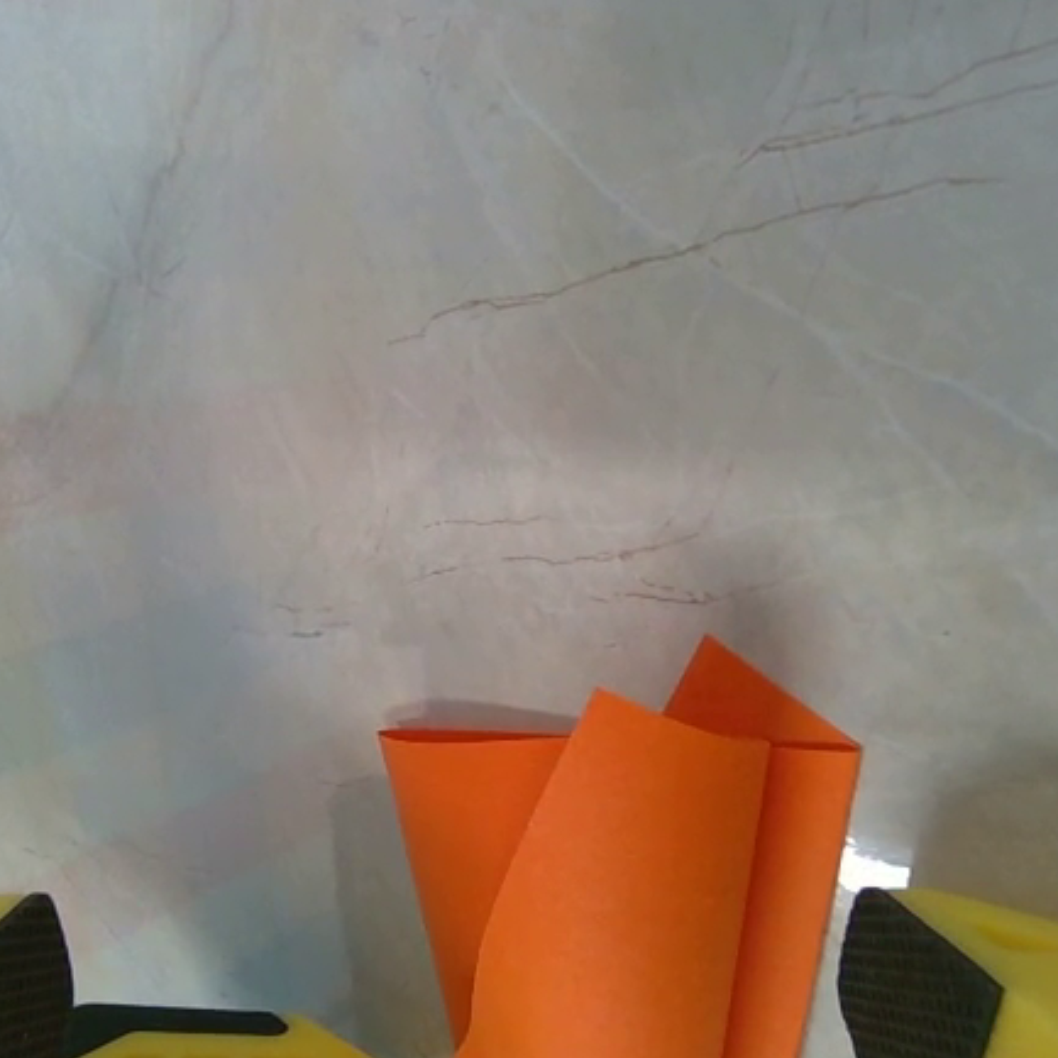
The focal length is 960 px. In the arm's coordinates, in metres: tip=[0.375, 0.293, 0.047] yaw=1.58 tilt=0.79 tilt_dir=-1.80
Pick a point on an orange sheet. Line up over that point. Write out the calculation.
Orange sheet: at (626, 878)
Where the gripper would land: (558, 868)
Error right in the image ≈ 0.007 m
Error up in the image ≈ 0.001 m
Image right, in the arm's axes = (cos(yaw), sin(yaw)) = (cos(1.58), sin(1.58)) = (-0.009, 1.000)
Image up, in the arm's axes = (-sin(yaw), cos(yaw)) = (-1.000, -0.009)
Move = error right × image right + error up × image up = 0.007 × (-0.009, 1.000) + 0.001 × (-1.000, -0.009) = (-0.001, 0.007) m
New position = tip + move = (0.375, 0.293) + (-0.001, 0.007) = (0.374, 0.300) m
Distance to move = √((-0.001)² + 0.007²) = 0.007 m
Lined up before moving (within 0.02 m)? 0.007 < 0.02, so yes
